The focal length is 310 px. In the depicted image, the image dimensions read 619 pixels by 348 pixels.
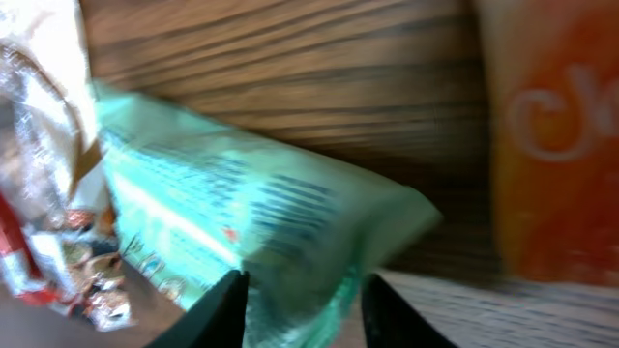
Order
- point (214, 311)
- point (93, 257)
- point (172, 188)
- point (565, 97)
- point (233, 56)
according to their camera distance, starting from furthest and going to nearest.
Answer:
point (93, 257)
point (172, 188)
point (233, 56)
point (214, 311)
point (565, 97)

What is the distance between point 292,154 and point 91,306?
0.519 ft

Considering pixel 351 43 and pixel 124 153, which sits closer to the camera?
pixel 351 43

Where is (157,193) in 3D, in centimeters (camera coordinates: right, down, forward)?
(-6.3, 0.9, 13.2)

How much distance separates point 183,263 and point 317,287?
0.07 m

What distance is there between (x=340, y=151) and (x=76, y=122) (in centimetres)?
13.3

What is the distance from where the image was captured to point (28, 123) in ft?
0.48

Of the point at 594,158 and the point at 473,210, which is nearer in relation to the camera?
the point at 594,158

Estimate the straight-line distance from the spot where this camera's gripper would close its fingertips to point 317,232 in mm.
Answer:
17

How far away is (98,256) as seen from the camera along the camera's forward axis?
162 mm

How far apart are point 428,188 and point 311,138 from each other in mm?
38

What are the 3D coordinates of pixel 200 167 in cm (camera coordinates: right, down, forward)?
(-3.9, -0.2, 11.5)

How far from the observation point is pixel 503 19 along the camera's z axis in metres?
0.05

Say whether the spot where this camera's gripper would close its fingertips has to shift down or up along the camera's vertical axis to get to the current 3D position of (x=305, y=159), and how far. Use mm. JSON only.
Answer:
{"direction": "up", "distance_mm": 39}

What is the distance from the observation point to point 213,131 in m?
0.12

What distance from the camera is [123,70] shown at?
13.2 centimetres

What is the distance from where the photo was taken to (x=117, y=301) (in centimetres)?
17.1

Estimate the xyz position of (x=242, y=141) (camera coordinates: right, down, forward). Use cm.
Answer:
(-2.3, -1.1, 11.0)

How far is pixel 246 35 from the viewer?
3.94 inches

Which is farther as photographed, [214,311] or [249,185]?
[249,185]

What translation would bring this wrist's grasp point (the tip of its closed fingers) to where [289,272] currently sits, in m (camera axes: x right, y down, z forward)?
(-0.006, -0.001, 0.010)

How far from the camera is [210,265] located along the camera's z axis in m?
0.12

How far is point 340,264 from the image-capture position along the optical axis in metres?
0.10

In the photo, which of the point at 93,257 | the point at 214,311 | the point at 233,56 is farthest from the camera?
the point at 93,257

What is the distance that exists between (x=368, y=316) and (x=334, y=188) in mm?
36

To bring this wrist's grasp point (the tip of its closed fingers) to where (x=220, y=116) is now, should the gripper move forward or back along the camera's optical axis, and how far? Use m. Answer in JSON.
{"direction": "forward", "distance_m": 0.021}

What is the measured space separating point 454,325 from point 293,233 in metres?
0.06
